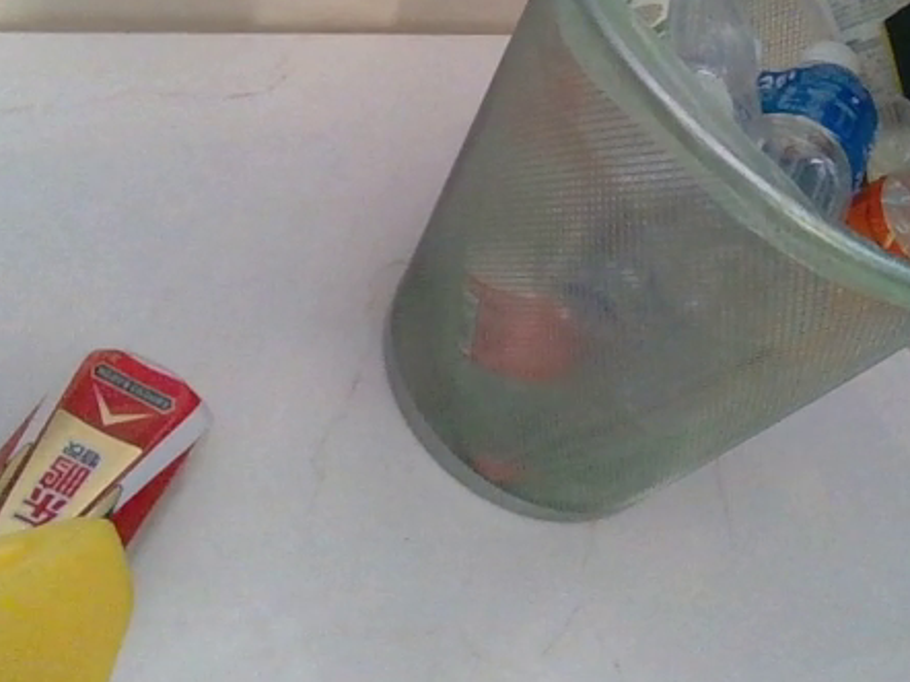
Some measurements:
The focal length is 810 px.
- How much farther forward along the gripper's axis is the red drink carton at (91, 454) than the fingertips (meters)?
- Approximately 0.189 m.
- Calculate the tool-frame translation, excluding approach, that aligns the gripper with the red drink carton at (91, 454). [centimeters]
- 17.6 cm left, 14.2 cm down.
